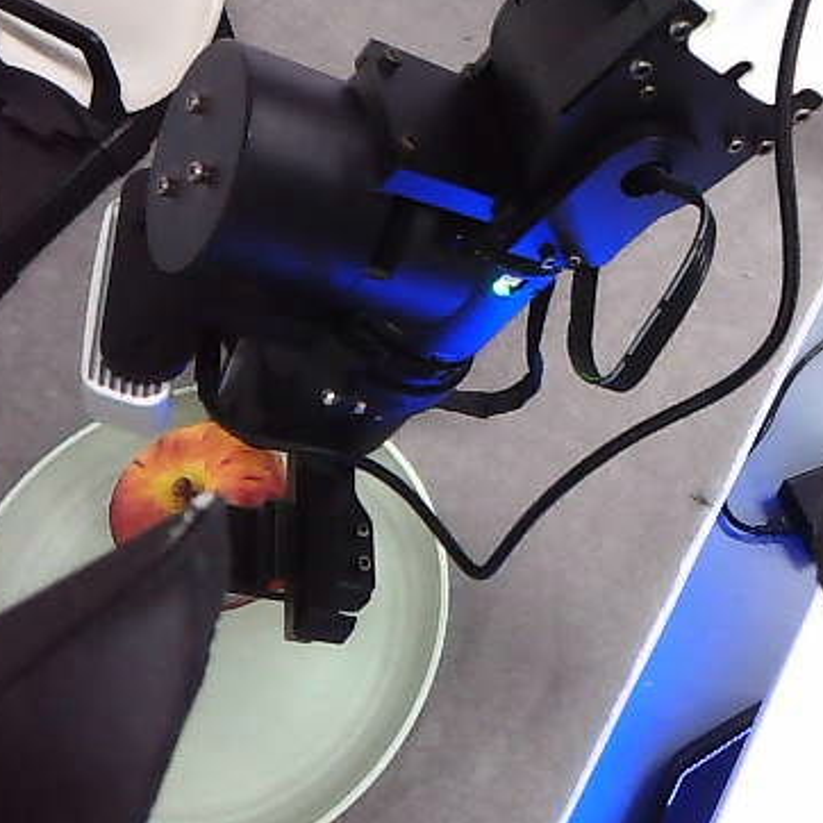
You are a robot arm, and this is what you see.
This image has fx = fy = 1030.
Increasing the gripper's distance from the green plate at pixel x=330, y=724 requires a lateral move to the right.
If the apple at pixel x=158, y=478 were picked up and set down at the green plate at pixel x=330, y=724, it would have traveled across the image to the right.
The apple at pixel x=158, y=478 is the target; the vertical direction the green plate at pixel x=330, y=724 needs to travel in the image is up.
